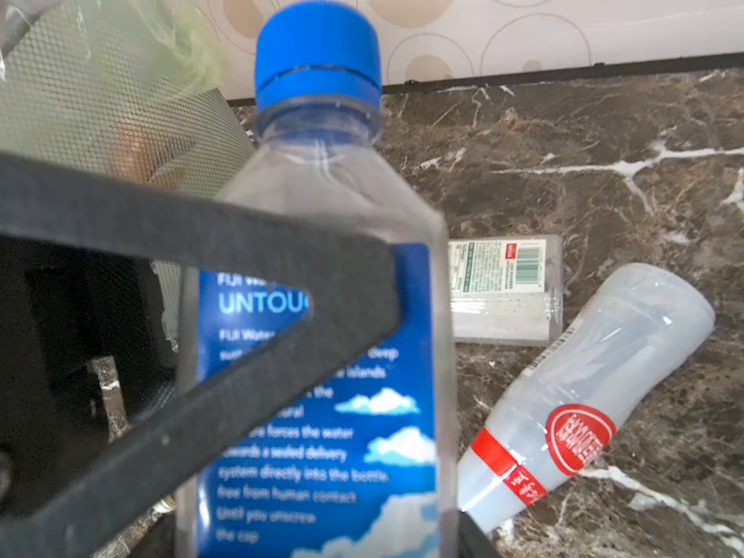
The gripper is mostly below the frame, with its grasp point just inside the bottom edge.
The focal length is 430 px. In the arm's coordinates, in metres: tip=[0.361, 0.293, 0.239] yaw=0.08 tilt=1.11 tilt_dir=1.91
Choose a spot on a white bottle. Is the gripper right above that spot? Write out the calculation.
White bottle: at (644, 322)
Going straight down, the gripper lands at: (314, 536)
Error right in the picture ≈ 0.116 m
Error up in the picture ≈ 0.109 m
Picture right, in the arm's axes = (cos(yaw), sin(yaw)) = (cos(0.08), sin(0.08)) = (0.997, 0.080)
Picture up, in the arm's axes = (-sin(yaw), cos(yaw)) = (-0.080, 0.997)
Move = error right * picture right + error up * picture up = 0.116 * (0.997, 0.080) + 0.109 * (-0.080, 0.997) = (0.107, 0.118) m
New position = tip + move = (0.361, 0.293) + (0.107, 0.118) = (0.468, 0.411) m
Length of the move = sqrt(0.107^2 + 0.118^2) = 0.159 m
Lined up (within 0.02 m)? 0.159 >= 0.02, so no
